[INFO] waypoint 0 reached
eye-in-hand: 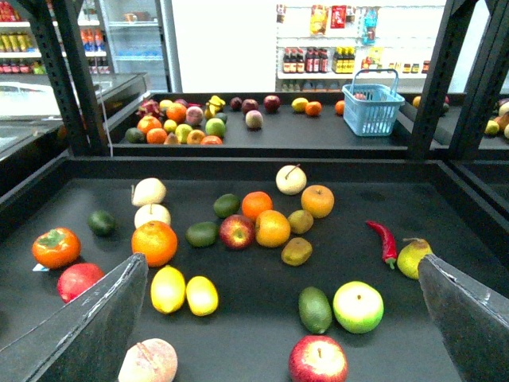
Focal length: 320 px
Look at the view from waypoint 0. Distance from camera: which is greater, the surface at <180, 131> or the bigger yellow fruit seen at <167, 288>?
the surface at <180, 131>
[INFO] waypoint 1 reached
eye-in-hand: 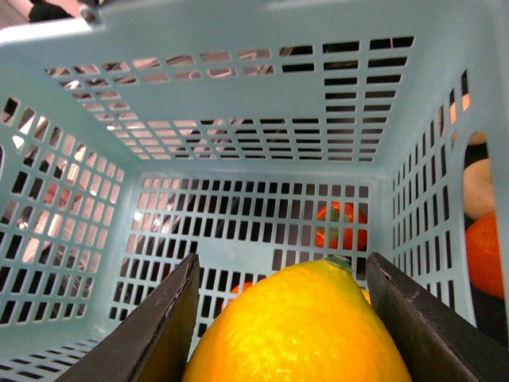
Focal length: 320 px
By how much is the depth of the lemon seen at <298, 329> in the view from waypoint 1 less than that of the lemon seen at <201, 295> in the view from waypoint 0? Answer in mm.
515 millimeters
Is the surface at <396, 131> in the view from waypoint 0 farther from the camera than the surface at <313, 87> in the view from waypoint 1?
yes
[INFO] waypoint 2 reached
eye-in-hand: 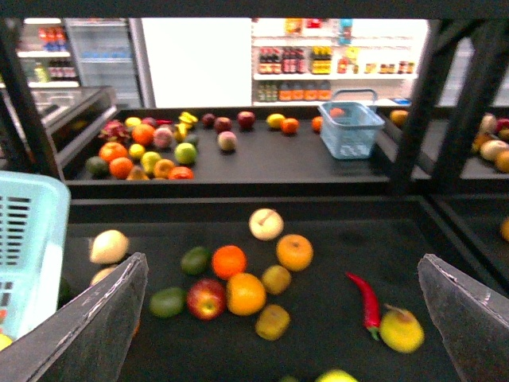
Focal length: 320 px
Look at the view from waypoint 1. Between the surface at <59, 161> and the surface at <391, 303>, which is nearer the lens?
the surface at <391, 303>
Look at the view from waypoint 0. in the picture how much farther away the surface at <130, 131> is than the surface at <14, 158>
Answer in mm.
398 millimeters
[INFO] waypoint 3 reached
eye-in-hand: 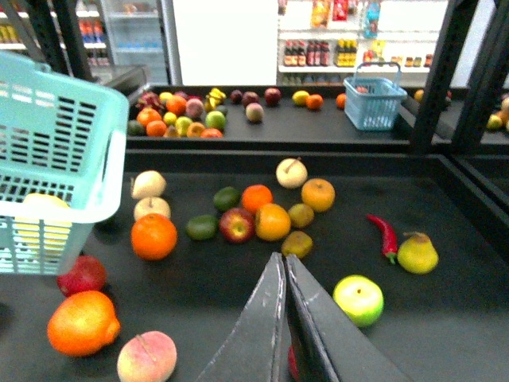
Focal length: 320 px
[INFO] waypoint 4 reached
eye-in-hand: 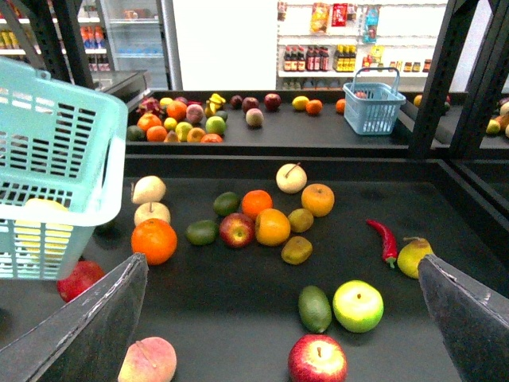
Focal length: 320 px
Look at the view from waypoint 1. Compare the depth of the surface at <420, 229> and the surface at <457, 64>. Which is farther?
the surface at <420, 229>
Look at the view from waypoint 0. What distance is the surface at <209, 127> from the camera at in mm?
1433 millimeters
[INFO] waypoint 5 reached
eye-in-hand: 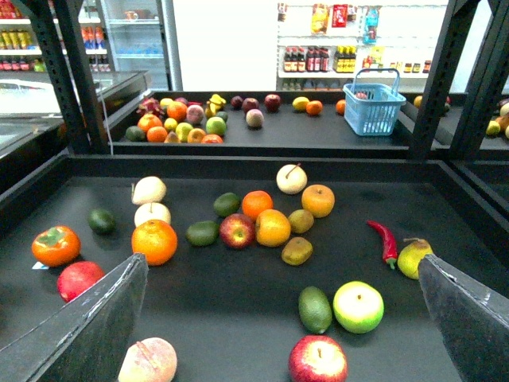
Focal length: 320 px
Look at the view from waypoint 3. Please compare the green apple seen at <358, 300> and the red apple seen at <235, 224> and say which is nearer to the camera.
the green apple
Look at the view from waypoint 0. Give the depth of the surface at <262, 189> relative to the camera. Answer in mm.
1010 millimeters
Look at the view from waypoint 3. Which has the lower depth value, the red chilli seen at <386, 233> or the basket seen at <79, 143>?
the basket
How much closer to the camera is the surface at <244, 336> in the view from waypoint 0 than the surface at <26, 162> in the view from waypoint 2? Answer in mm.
303 millimeters
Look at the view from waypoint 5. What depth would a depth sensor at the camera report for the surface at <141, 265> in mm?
96 millimeters
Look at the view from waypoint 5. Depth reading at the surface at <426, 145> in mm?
1038 millimeters
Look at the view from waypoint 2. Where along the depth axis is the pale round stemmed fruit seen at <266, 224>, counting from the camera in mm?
905 millimeters
